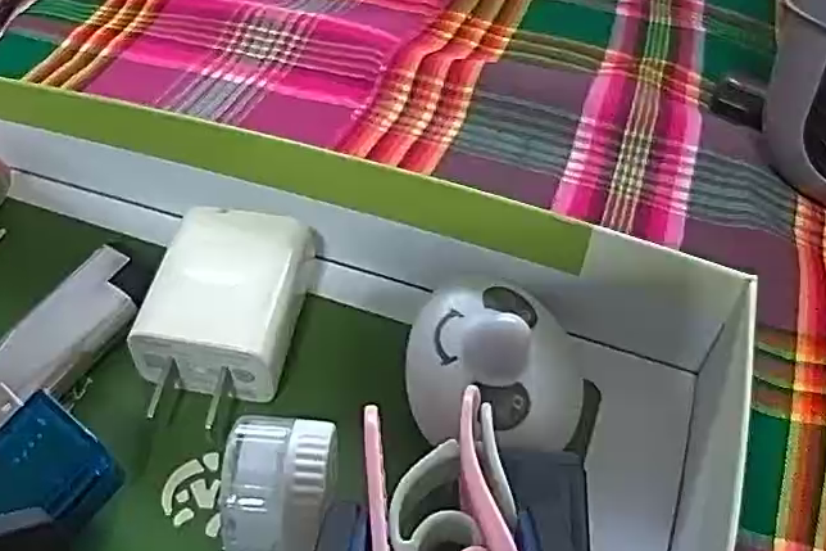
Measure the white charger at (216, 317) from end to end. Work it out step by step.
True span ≈ 4.3 cm
Edge pixels: (193, 391), (251, 211)
Span in the image = √((251 − 193)² + (391 − 211)²) = 189 px
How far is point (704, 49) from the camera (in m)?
0.300
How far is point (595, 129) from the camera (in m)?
0.244
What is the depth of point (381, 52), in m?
0.261
